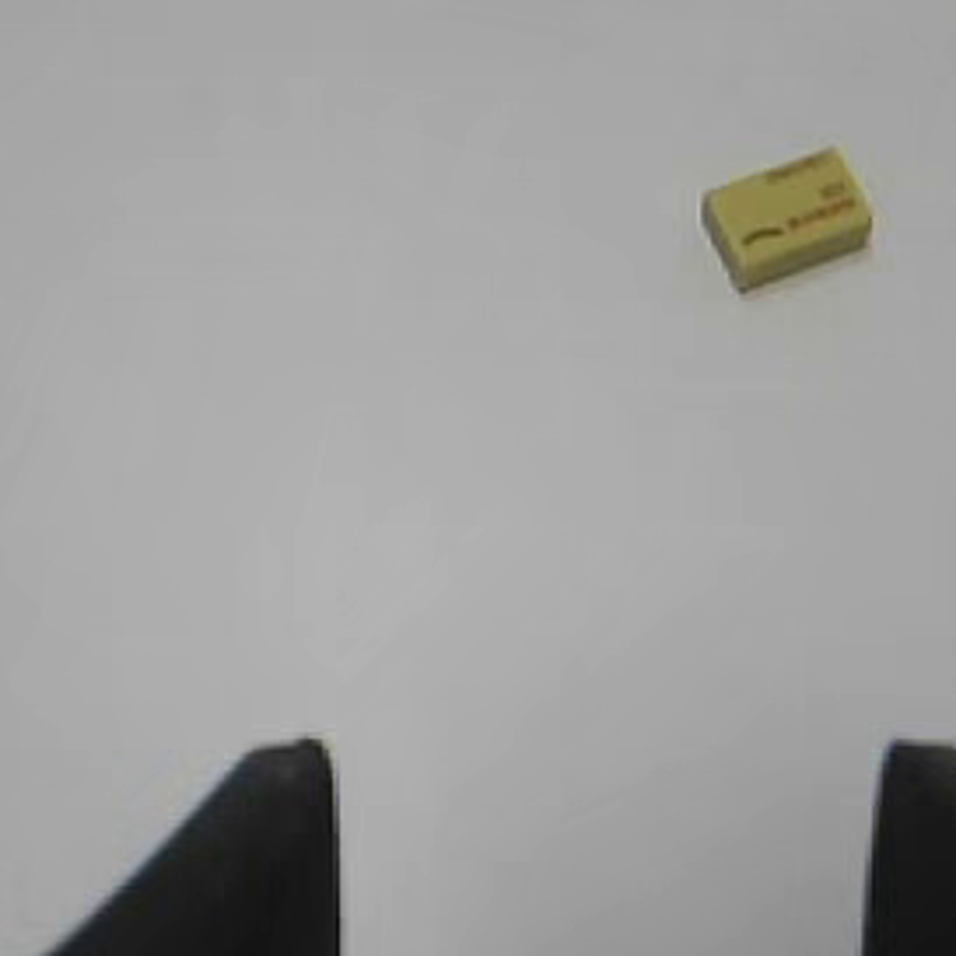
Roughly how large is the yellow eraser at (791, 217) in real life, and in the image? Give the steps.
Real size: about 3.3 cm
Endpoints: (719, 244), (861, 191)
Size in pixels = sqrt((861 - 719)^2 + (244 - 191)^2) = 152 px
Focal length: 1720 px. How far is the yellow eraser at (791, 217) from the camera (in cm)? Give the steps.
Distance from the camera = focal length * real size / size in pixels = 1720 * 3.3 / 152 = 37.3 cm
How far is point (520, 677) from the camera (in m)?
0.337
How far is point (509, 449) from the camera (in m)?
0.359
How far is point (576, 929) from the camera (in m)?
0.316
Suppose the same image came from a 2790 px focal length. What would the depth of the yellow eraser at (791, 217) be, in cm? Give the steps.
Distance from the camera = focal length * real size / size in pixels = 2790 * 3.3 / 152 = 60.6 cm
